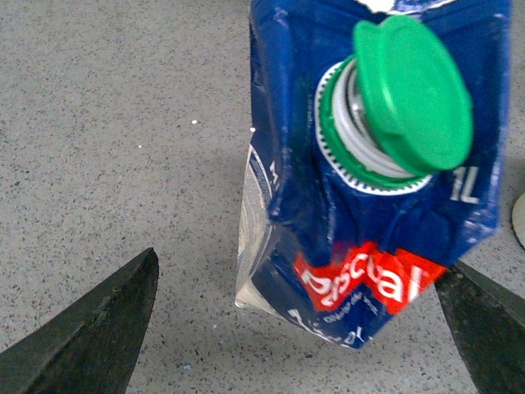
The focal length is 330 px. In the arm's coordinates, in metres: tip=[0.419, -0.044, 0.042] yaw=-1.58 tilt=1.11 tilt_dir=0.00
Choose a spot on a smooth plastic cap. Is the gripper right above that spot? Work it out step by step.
Smooth plastic cap: pixel (416, 98)
Spot straight below the gripper: (295, 261)
Error right in the picture ≈ 0.016 m
Error up in the picture ≈ 0.006 m
Picture right, in the arm's axes = (cos(yaw), sin(yaw)) = (cos(-1.58), sin(-1.58)) = (-0.009, -1.000)
Picture up, in the arm's axes = (-sin(yaw), cos(yaw)) = (1.000, -0.009)
Move = error right × picture right + error up × picture up = 0.016 × (-0.009, -1.000) + 0.006 × (1.000, -0.009) = (0.006, -0.016) m
Goal = tip + move = (0.419, -0.044) + (0.006, -0.016) = (0.425, -0.060) m
Length of the move = √(0.006² + (-0.016)²) = 0.017 m
Lined up (within 0.02 m)? 0.017 < 0.02, so yes
